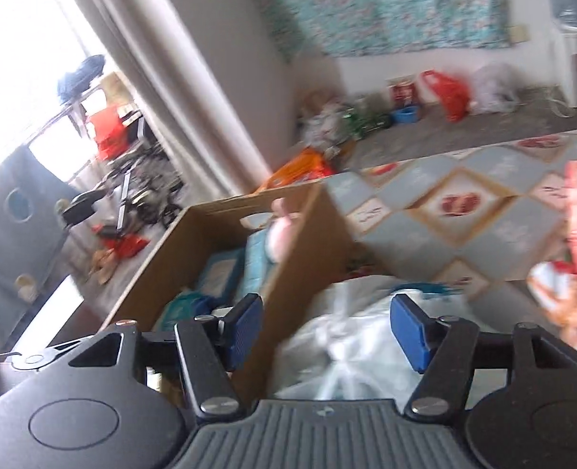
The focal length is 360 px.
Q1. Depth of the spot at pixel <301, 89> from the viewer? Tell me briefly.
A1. The distance from the camera to the spot at pixel <301, 89> is 1.97 m.

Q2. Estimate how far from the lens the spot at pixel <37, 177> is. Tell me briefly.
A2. Seen from the camera, the spot at pixel <37, 177> lies at a depth of 2.03 m.

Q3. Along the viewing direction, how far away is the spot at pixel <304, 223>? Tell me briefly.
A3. In camera coordinates, the spot at pixel <304, 223> has a depth of 0.43 m.

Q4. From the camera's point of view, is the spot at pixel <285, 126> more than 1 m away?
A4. Yep

